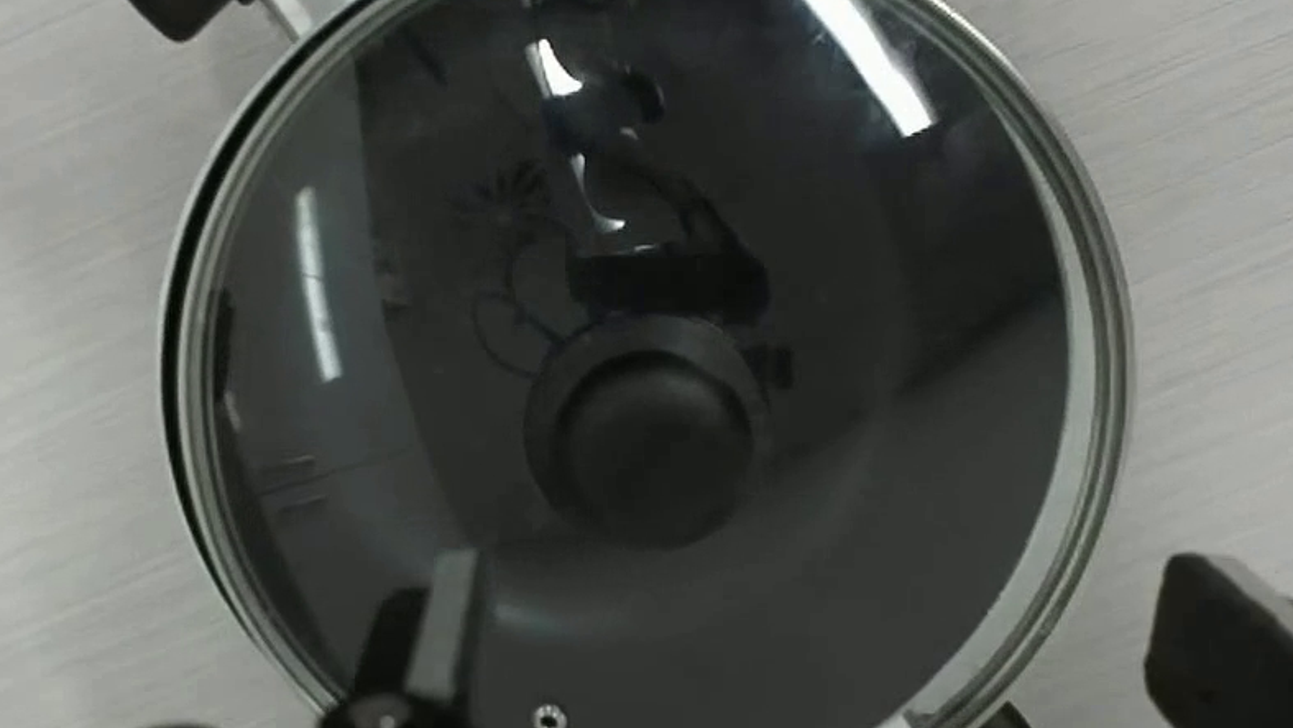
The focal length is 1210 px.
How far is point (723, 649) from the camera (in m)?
0.390
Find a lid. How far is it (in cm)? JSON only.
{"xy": [559, 408], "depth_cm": 27.3}
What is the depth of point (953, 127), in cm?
30.8
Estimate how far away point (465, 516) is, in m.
0.404
